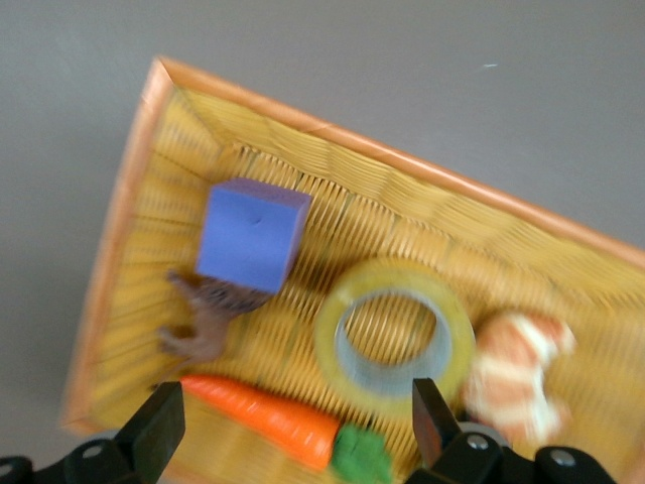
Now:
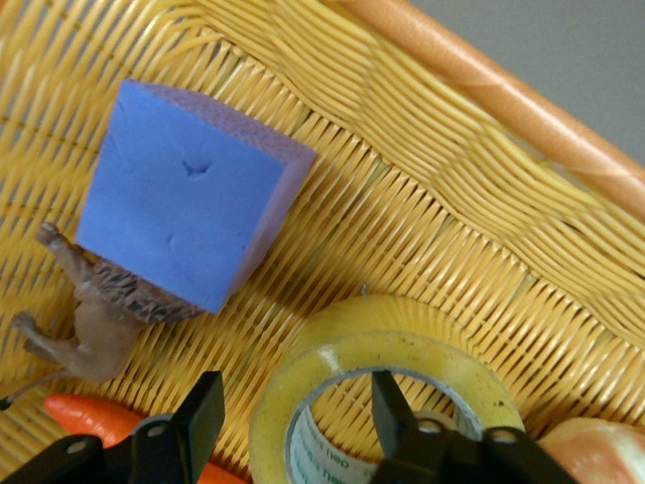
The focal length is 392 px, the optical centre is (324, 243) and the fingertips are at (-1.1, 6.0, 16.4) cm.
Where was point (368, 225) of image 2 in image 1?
[351, 230]
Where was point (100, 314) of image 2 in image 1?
[207, 315]
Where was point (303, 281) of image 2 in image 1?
[320, 272]
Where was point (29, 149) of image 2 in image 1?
[158, 231]
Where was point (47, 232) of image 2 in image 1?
[171, 274]
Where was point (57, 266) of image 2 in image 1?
[174, 296]
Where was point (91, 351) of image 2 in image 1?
[205, 340]
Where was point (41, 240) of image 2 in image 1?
[168, 279]
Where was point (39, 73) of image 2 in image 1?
[159, 190]
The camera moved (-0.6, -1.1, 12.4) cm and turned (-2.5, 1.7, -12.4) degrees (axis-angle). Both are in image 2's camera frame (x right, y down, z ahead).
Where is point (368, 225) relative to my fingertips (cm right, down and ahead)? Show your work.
In image 1: (351, 230)
Lens distortion: small
Corrected for the turn = (351, 230) rotated by (2.5, -1.7, 12.4) degrees = (343, 218)
Disparity in x = 343 - 368 = -25 px
Pixels from centre = 343 - 324 = 19 px
Depth = (focal length * move right - pixels from centre * move ahead) / disparity = (392 * (-0.6) - 19 * 12.4) / (-25) = (-235.2 - 235.6) / (-25) = -470.8 / (-25) = 18.8 cm
Right of the camera = (x - centre x) * depth / focal length = (368 - 324) * 18.8 / 392 = 2.1 cm
Down from the camera = (y - centre y) * depth / focal length = (225 - 243) * 18.8 / 392 = -0.9 cm
From the fingertips = (right, down, depth) - fingertips = (2.1, -0.9, 18.8) - (-1.1, 6.0, 16.4) = (3.2, -6.9, 2.4) cm
Between the fingers? no
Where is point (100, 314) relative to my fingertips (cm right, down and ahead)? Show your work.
In image 1: (207, 315)
Lens distortion: small
Corrected for the turn = (207, 315) rotated by (2.5, -1.7, 12.4) degrees = (184, 270)
Disparity in x = 184 - 100 = 84 px
Pixels from centre = 184 - 324 = -140 px
Depth = (focal length * move right - pixels from centre * move ahead) / disparity = (392 * (-0.6) - (-140) * 12.4) / 84 = (-235.2 - (-1736)) / 84 = 1500.8 / 84 = 17.9 cm
Right of the camera ~ -10.4 cm
Down from the camera ~ 3.3 cm
From the fingertips = (right, down, depth) - fingertips = (-10.4, 3.3, 17.9) - (-1.1, 6.0, 16.4) = (-9.3, -2.7, 1.5) cm
Between the fingers? no
